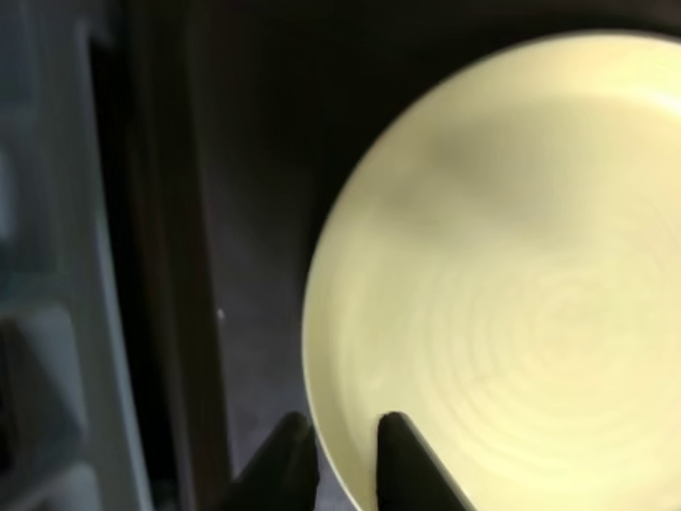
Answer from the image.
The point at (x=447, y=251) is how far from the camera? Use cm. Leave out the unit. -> 18.2
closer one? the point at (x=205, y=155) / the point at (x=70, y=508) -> point at (x=70, y=508)
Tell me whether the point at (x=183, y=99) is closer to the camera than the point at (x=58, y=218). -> no
